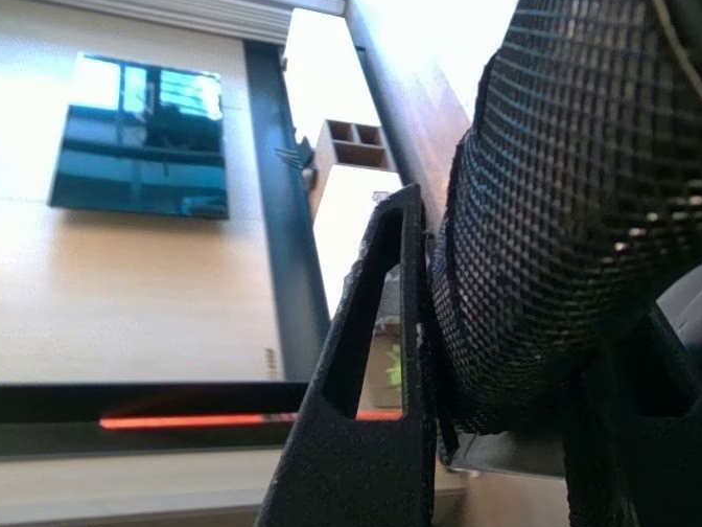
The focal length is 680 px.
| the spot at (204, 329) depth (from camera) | 9.1 feet |
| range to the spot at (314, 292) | 10.3 feet |
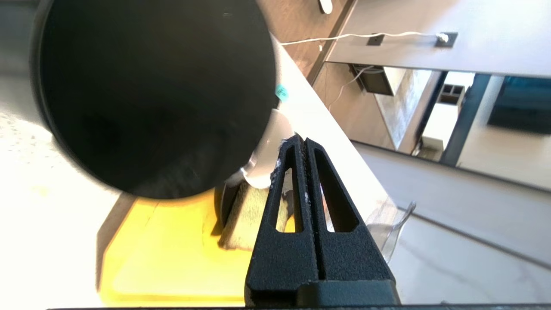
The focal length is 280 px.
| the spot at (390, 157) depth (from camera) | 4.5 feet |
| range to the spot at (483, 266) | 3.3 feet |
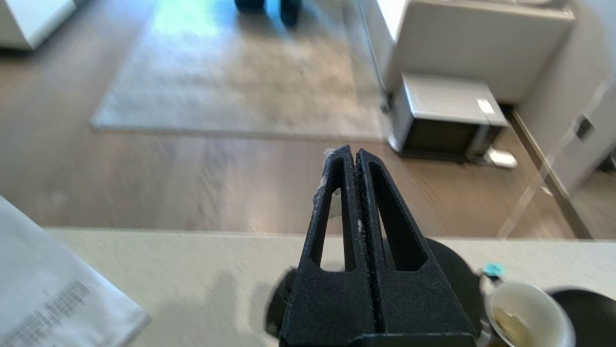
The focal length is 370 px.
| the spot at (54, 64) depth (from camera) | 7.6 feet |
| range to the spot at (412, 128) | 5.7 feet |
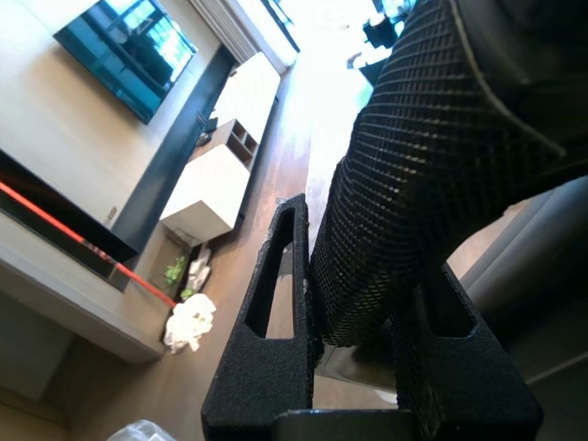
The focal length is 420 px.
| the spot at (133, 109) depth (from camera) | 9.6 feet |
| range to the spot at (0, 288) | 6.8 feet |
